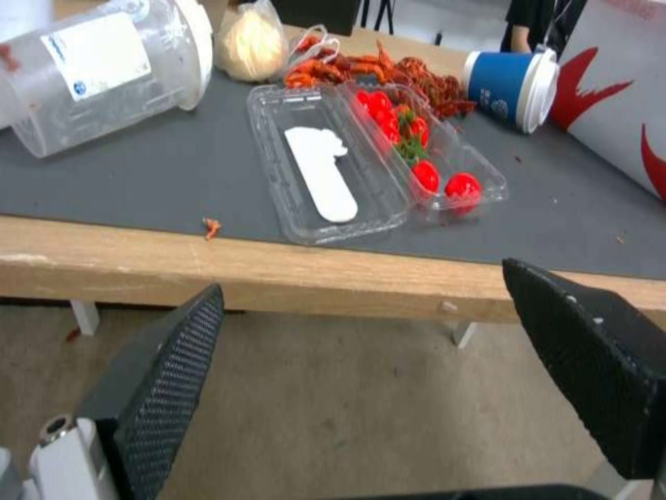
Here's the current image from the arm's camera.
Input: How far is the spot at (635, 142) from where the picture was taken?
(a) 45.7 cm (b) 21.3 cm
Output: a
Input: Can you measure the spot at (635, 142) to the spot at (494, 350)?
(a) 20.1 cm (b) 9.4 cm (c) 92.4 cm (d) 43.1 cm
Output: c
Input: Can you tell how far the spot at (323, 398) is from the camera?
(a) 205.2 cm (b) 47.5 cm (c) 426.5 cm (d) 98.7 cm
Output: d
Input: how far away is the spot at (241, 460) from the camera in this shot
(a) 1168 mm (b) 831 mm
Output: b
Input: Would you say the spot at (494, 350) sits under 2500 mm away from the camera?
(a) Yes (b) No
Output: a
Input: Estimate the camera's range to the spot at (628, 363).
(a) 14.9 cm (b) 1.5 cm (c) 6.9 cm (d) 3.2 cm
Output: c
